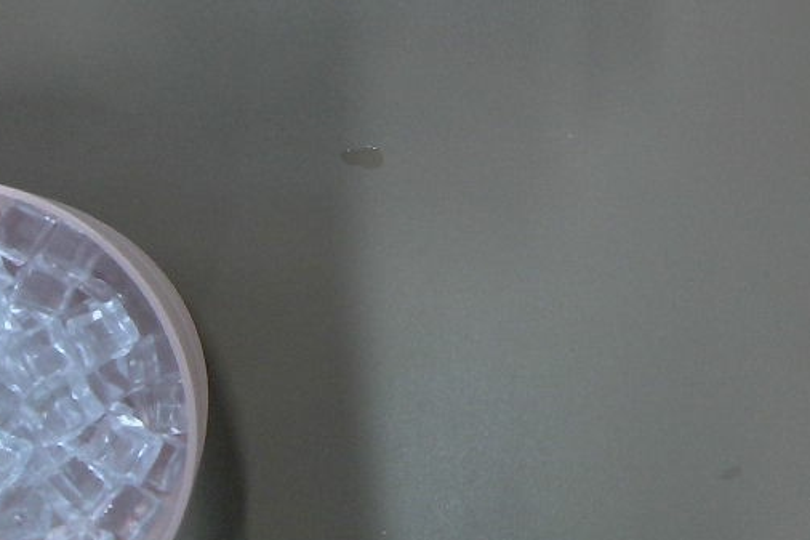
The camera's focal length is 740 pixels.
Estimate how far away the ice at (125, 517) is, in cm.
32.7
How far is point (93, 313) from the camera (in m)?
0.330
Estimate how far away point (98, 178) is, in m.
0.384
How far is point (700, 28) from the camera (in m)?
0.389
